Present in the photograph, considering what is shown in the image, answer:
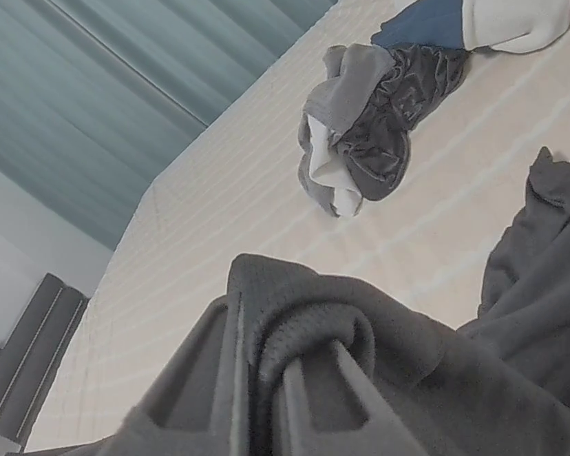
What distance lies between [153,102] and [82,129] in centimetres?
59.7

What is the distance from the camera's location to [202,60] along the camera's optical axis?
5.550 feet

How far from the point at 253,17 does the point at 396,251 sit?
59.76 inches

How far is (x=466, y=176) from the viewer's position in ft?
1.311

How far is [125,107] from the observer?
192.2 cm

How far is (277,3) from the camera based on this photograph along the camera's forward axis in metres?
1.459

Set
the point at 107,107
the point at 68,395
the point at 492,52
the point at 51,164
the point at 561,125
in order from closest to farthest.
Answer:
the point at 561,125, the point at 492,52, the point at 68,395, the point at 107,107, the point at 51,164

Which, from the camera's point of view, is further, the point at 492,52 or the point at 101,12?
the point at 101,12

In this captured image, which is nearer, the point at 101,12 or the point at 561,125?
the point at 561,125

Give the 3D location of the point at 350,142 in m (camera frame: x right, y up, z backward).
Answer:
(0.095, 0.116, -0.496)

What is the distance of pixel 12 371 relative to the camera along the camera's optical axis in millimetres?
2047

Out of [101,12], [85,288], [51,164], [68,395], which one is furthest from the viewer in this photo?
[85,288]

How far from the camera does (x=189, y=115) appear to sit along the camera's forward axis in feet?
6.357

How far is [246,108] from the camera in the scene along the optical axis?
4.265 ft

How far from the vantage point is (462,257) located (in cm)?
35.9

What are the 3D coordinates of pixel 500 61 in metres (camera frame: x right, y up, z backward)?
(0.307, 0.207, -0.421)

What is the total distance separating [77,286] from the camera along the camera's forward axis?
2.666 metres

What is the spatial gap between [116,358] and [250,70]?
57.55 inches

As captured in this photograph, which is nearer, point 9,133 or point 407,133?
point 407,133

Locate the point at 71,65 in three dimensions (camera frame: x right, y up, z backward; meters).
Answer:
(-1.260, 0.885, -1.712)

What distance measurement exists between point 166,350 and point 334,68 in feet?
2.041

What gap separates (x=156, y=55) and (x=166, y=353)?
1564mm

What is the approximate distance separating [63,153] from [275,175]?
84.32 inches
